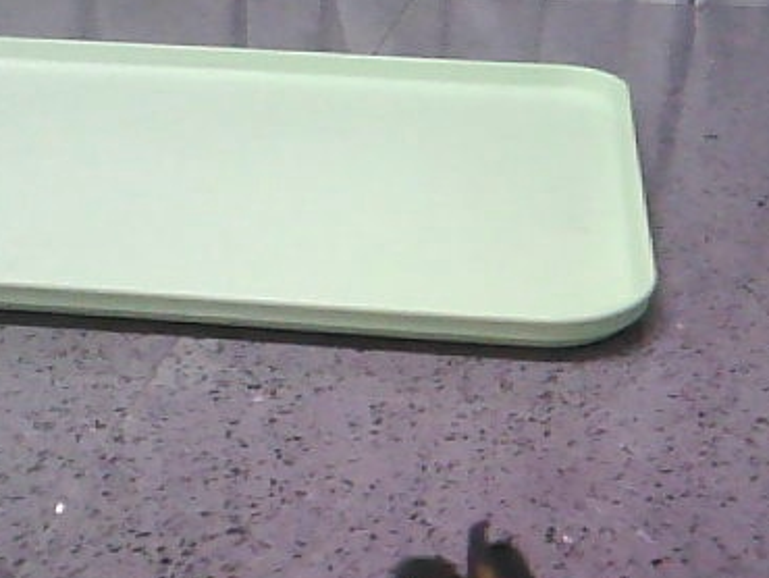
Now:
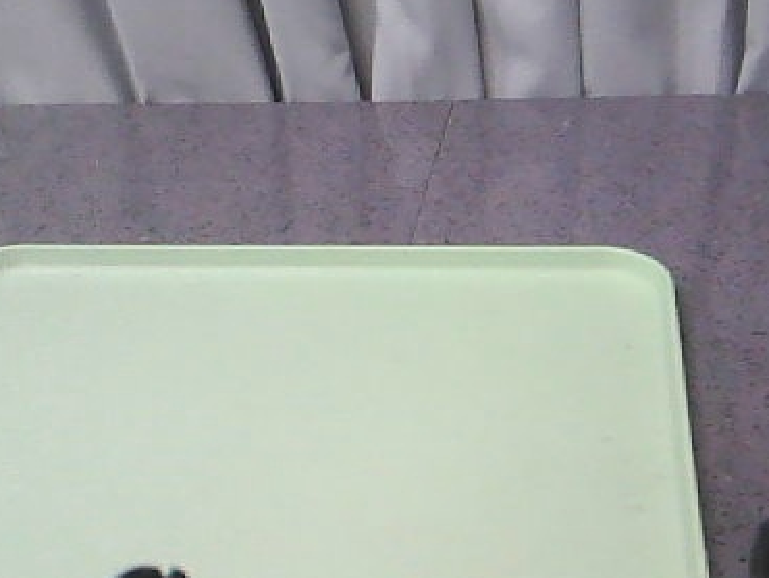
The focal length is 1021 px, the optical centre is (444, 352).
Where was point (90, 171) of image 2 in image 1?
[39, 11]
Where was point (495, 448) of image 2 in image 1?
[439, 188]
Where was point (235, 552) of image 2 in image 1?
[155, 238]
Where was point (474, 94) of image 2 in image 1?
out of view
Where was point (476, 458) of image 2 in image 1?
[419, 194]
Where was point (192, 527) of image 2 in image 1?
[110, 220]
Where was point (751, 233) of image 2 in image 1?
[706, 81]
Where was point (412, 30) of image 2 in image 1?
out of view
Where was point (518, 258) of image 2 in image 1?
[473, 74]
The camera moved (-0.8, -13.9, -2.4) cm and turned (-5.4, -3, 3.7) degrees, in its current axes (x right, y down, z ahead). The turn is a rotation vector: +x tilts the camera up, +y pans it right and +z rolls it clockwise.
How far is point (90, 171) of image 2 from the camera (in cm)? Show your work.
Same point in image 1: (39, 11)
Lens distortion: small
Without the rotation = (39, 11) rotated by (5.4, 3, -3.7) degrees = (62, -66)
Disparity in y = -66 − 171 = -237 px
Pixels from centre = -66 − 352 = -418 px
Depth = (focal length × move down − pixels from centre × move ahead) ÷ disparity = (1021 × (-13.9) − (-418) × (-2.4)) ÷ (-237) = (-14191.9 − 1003.2) ÷ (-237) = -15195.1 ÷ (-237) = 64.1 cm
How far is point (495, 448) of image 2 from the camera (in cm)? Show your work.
Same point in image 1: (439, 188)
Lens distortion: small
Without the rotation = (439, 188) rotated by (5.4, 3, -3.7) degrees = (479, 86)
Disparity in y = 86 − 448 = -362 px
Pixels from centre = 86 − 352 = -266 px
Depth = (focal length × move down − pixels from centre × move ahead) ÷ disparity = (1021 × (-13.9) − (-266) × (-2.4)) ÷ (-362) = (-14191.9 − 638.4) ÷ (-362) = -14830.3 ÷ (-362) = 41.0 cm
